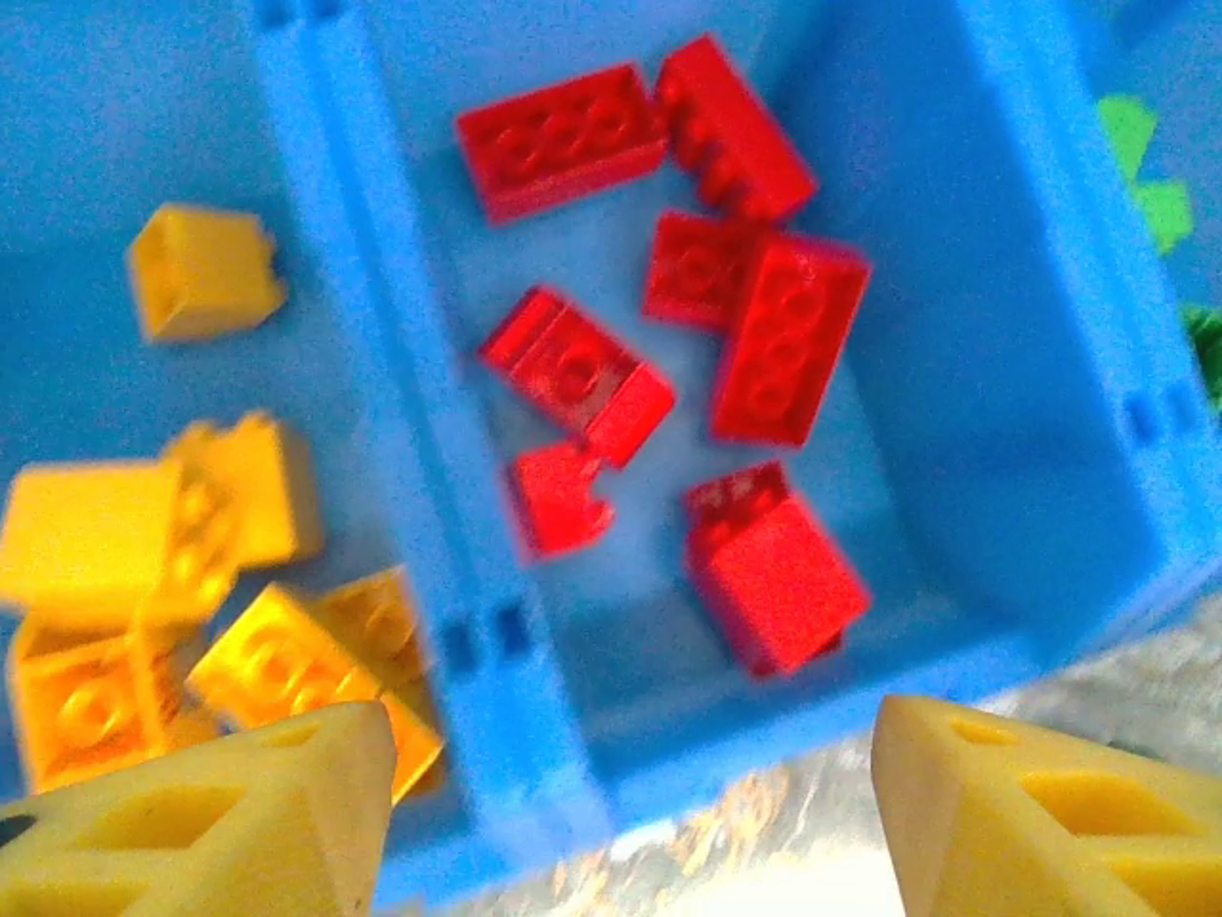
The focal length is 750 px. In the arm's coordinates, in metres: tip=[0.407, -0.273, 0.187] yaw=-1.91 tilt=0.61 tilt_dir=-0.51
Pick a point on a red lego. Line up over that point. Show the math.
Red lego: pixel (545, 148)
Spot straight below the gripper: (574, 639)
Error right in the picture ≈ -0.012 m
Error up in the picture ≈ 0.161 m
Picture right, in the arm's axes = (cos(yaw), sin(yaw)) = (cos(-1.91), sin(-1.91)) = (-0.333, -0.943)
Picture up, in the arm's axes = (-sin(yaw), cos(yaw)) = (0.943, -0.333)
Move = error right · picture right + error up · picture up = -0.012 · (-0.333, -0.943) + 0.161 · (0.943, -0.333) = (0.156, -0.042) m
Goal = tip + move = (0.407, -0.273) + (0.156, -0.042) = (0.563, -0.315) m
Length of the move = √(0.156² + (-0.042)²) = 0.162 m
Lined up before moving (within 0.02 m)? 0.162 ≥ 0.02, so no
